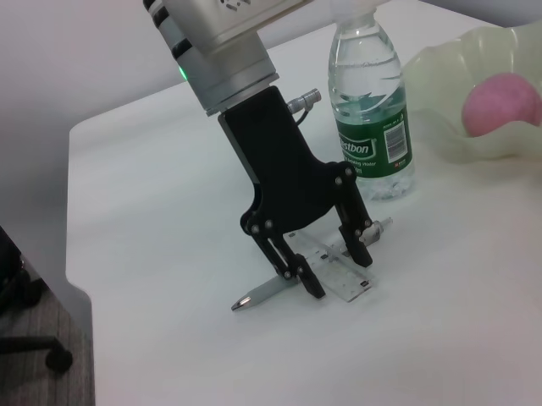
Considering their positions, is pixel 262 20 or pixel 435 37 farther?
pixel 435 37

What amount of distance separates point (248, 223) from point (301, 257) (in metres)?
0.053

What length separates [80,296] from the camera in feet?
1.539

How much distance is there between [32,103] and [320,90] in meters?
0.438

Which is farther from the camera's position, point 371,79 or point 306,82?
point 306,82

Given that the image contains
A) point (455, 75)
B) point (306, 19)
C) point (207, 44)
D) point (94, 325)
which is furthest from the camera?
point (306, 19)

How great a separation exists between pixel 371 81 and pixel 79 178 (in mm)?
418

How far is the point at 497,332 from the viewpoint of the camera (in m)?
0.321

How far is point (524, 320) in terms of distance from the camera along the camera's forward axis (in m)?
0.323

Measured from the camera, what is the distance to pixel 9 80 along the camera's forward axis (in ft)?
2.472

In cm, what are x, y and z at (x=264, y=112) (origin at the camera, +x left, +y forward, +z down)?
(0.8, 32.0, -5.8)

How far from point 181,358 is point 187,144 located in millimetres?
336

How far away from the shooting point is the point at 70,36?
0.746m

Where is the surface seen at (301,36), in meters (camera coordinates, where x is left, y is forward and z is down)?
(-0.042, 0.853, -0.278)

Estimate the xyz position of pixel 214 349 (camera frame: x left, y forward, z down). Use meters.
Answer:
(0.045, 0.370, 0.105)

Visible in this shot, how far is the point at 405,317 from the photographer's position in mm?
349

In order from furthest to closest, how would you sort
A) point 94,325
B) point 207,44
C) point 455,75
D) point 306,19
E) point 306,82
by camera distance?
point 306,19 → point 306,82 → point 455,75 → point 94,325 → point 207,44

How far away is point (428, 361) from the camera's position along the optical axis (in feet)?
1.042

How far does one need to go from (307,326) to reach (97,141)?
48.7 centimetres

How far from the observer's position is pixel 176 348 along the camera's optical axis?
380 mm

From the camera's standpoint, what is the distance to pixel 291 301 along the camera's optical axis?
0.387 metres

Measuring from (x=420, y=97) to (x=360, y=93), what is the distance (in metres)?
0.147
